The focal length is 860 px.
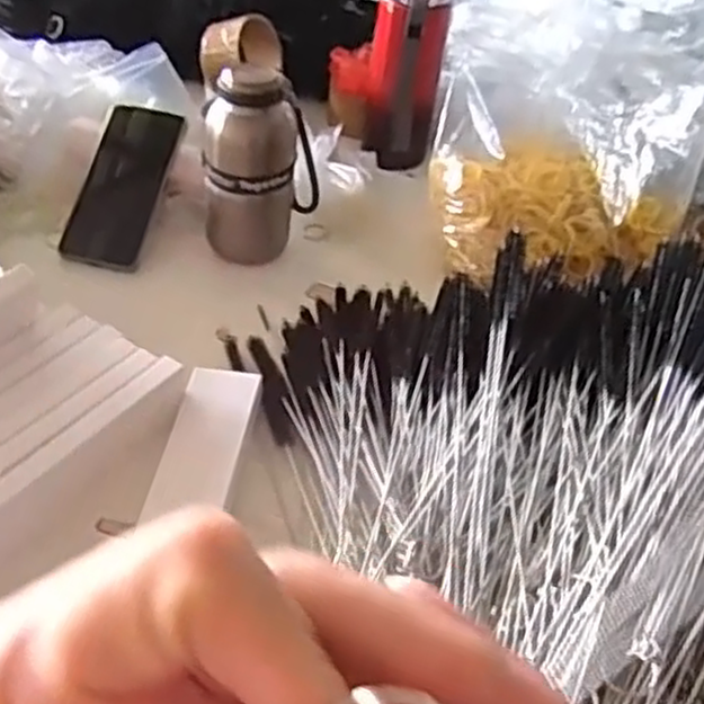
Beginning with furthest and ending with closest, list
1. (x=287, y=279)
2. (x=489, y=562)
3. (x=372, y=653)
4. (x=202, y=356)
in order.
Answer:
1. (x=287, y=279)
2. (x=202, y=356)
3. (x=489, y=562)
4. (x=372, y=653)

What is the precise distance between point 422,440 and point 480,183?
0.282 metres

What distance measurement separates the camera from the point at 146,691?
0.139 m

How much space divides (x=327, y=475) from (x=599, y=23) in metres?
0.501

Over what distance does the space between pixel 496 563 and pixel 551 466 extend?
7.2 centimetres

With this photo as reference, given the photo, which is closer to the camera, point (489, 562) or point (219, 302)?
point (489, 562)

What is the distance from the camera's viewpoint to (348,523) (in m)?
0.523

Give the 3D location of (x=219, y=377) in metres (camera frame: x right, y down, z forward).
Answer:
(-0.095, 0.019, 0.609)

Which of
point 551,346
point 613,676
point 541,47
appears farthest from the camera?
point 541,47

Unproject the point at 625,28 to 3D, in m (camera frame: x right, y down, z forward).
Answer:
(0.233, -0.278, 0.793)

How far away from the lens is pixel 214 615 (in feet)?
0.448

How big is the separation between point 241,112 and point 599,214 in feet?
0.996

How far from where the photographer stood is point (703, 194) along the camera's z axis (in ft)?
2.757

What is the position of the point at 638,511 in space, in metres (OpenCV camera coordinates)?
(0.151, 0.086, 0.481)

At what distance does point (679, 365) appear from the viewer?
522 mm

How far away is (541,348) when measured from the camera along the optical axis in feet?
1.894

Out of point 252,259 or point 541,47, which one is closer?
point 252,259

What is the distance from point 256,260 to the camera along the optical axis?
759 millimetres

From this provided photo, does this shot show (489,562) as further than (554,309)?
No

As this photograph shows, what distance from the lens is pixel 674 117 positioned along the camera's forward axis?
2.329 ft

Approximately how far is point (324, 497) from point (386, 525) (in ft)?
0.182

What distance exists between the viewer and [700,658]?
440 mm

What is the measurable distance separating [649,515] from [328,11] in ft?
2.175
